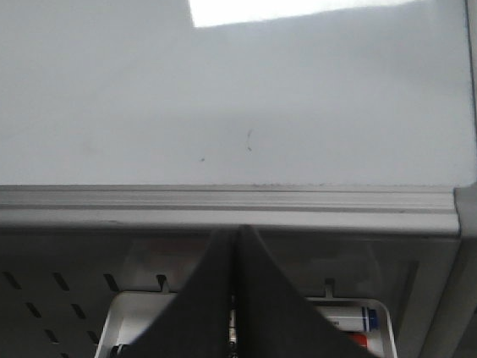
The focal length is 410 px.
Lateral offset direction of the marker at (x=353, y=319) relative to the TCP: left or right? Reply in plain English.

For the marker at (x=353, y=319), it's right.

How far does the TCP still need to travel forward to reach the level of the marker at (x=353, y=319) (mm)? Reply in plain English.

134 mm in the pointing direction.

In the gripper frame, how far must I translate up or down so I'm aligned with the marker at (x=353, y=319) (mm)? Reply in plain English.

Estimate: 148 mm down.

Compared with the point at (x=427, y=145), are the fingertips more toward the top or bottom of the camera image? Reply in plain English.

The fingertips are nearer the bottom of the camera image than the point at (x=427, y=145).

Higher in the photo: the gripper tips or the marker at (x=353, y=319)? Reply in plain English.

The gripper tips are higher in the photo.

